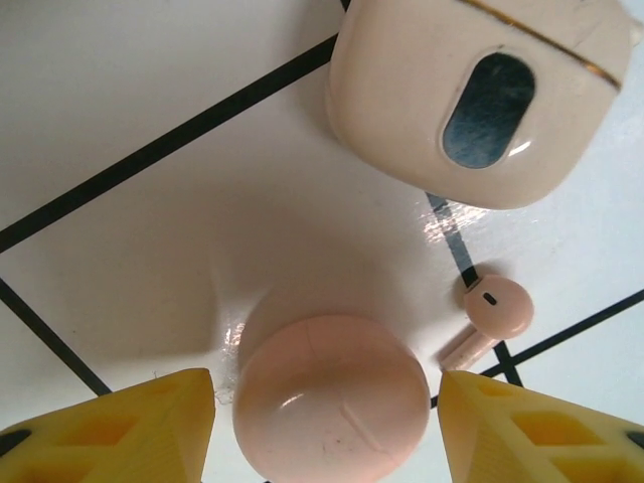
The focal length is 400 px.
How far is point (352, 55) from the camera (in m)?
0.07
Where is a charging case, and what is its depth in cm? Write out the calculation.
Location: (477, 101)
Endpoints: (327, 104), (610, 104)
Size in the image = 610 - 327 = 283 px
True size ≈ 5.1 cm
Distance from the camera = focal length · true size / size in the image = 400 · 5.1 / 283 = 7.2 cm
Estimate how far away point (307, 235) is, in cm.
9.6
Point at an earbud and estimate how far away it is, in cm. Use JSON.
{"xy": [499, 307], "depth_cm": 10.0}
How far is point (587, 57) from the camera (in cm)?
6.6
